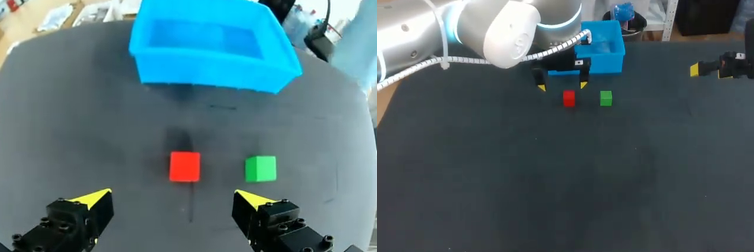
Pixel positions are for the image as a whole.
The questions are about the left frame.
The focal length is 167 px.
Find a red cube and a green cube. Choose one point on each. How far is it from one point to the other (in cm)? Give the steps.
Red cube: pixel (184, 167), depth ~ 16.9 cm
Green cube: pixel (260, 168), depth ~ 17.3 cm
Difference in the image plane ~ 9.1 cm
Depth difference = 17.3 - 16.9 = 0.4 cm
Distance = sqrt(difference in the image plane**2 + depth difference**2) = sqrt(9.1**2 + 0.4**2) = 9.1 cm
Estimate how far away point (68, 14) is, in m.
0.915
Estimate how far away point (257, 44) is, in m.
0.265
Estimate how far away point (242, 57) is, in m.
0.165
